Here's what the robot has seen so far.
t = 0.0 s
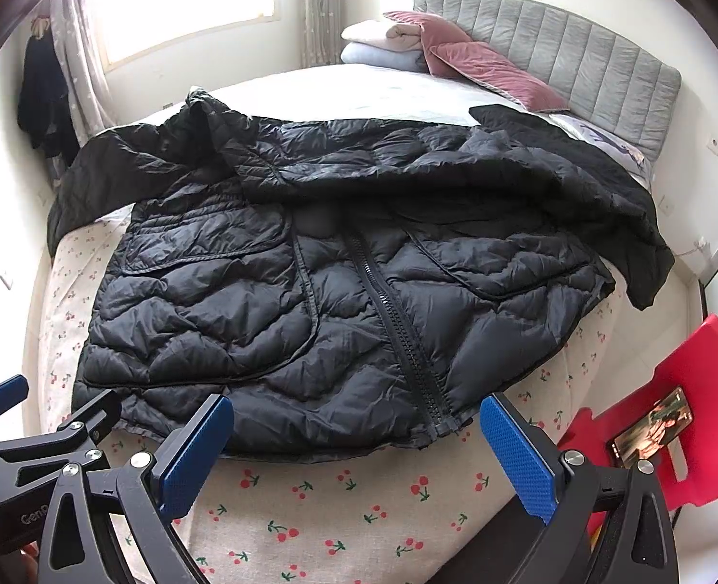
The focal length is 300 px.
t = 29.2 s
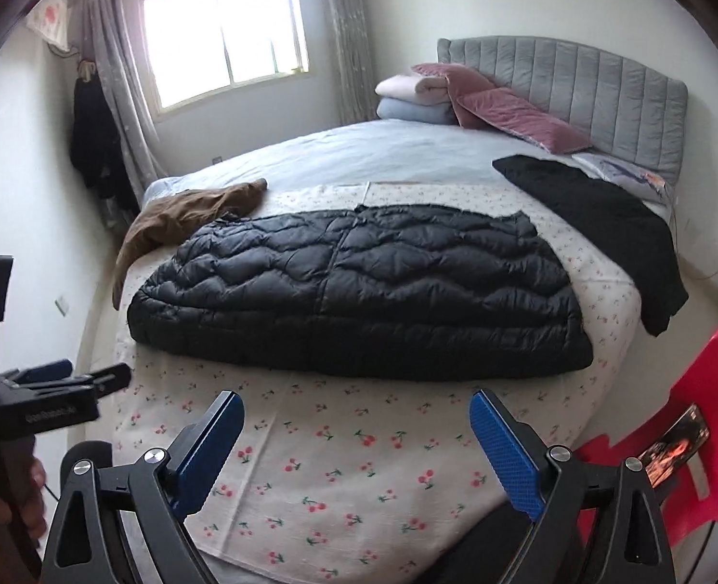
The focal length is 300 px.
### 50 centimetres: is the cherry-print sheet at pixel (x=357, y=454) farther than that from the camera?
no

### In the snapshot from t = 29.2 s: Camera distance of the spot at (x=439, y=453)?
Its depth is about 21.6 centimetres.

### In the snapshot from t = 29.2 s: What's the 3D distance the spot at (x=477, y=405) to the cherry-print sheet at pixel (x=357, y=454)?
About 15.8 centimetres.

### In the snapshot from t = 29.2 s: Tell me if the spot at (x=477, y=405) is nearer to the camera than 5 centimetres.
no

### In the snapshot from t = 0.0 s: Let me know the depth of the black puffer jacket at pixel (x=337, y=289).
I'd estimate 22.9 centimetres.

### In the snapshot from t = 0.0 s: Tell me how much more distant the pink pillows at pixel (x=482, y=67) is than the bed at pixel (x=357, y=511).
Just about 87.7 centimetres.

